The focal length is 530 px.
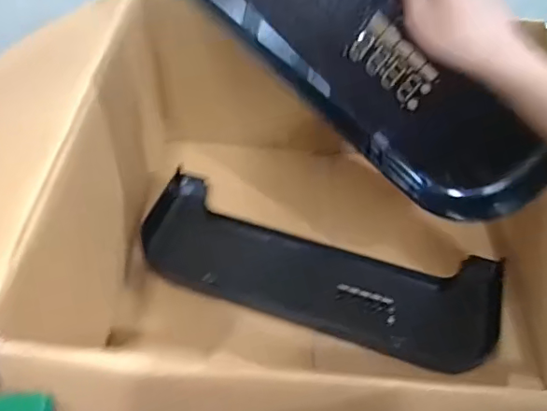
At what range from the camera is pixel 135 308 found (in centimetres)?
69.4

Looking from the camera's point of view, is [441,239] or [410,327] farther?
[441,239]

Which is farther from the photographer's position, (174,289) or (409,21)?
(174,289)

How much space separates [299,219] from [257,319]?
0.586 ft

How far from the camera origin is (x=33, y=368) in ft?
1.227

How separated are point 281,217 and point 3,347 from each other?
479 mm

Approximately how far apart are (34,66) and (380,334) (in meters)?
0.596

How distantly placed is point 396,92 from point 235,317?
14.45 inches

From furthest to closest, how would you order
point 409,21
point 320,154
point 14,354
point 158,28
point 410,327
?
point 320,154
point 158,28
point 410,327
point 409,21
point 14,354

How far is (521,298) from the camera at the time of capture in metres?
0.730

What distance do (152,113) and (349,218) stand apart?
0.358 metres

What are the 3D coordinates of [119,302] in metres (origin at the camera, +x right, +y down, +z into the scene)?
(-0.198, 0.124, 0.686)

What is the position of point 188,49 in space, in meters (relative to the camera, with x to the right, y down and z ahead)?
(-0.131, -0.238, 0.815)

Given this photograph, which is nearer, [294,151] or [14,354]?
[14,354]

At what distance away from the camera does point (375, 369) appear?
664mm

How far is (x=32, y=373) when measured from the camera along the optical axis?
377mm

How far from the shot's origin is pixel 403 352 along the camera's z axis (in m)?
0.686

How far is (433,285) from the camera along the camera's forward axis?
731mm

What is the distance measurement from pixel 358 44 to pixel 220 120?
42.4cm

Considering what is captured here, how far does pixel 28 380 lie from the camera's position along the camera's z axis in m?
0.381

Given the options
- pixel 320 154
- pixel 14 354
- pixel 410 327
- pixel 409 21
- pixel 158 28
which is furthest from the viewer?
pixel 320 154

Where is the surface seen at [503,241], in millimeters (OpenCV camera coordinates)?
(348, 54, 807)

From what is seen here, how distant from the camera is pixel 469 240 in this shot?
2.718 ft
